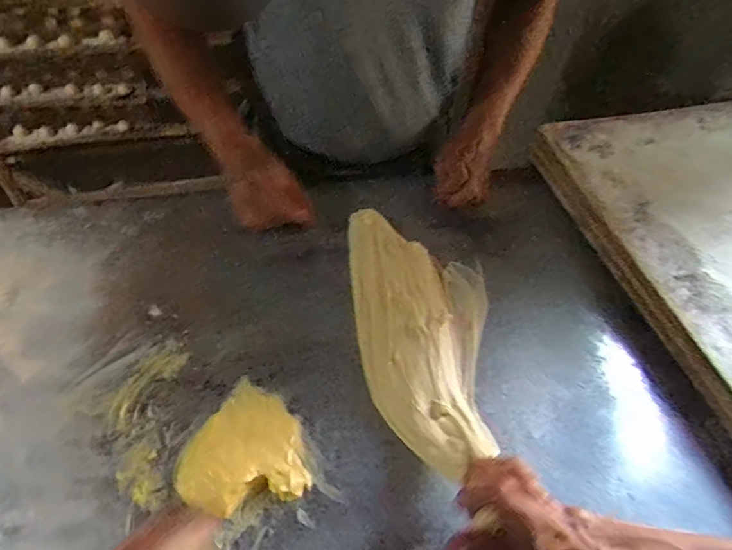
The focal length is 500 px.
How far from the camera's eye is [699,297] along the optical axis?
1.970 feet

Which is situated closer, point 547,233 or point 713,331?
point 713,331

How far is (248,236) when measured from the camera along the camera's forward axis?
0.64 meters

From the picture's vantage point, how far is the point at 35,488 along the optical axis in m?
0.46

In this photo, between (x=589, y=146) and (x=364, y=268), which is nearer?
(x=364, y=268)

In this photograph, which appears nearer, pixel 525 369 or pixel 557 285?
pixel 525 369

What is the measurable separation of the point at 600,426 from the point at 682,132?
1.876ft

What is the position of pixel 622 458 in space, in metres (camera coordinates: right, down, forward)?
(0.267, 0.191, 0.525)

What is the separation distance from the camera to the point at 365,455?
1.638 ft

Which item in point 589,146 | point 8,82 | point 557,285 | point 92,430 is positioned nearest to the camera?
point 92,430

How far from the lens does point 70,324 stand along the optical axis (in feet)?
1.87

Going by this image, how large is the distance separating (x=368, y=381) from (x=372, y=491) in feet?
0.37

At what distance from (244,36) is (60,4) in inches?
36.73

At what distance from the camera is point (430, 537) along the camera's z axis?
45.1 centimetres

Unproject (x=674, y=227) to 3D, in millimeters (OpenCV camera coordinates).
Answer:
(406, -63, 663)

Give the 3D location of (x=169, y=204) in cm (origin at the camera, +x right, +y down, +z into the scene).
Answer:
(-25.9, -9.3, 66.4)

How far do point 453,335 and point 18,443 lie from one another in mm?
455

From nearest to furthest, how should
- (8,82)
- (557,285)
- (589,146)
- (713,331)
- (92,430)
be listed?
(92,430) < (713,331) < (557,285) < (589,146) < (8,82)

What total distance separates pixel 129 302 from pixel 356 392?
28.7 cm

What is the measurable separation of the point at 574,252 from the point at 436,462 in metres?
0.37

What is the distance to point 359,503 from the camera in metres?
0.47

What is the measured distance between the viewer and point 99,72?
1422 mm

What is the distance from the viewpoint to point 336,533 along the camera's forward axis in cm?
45.9
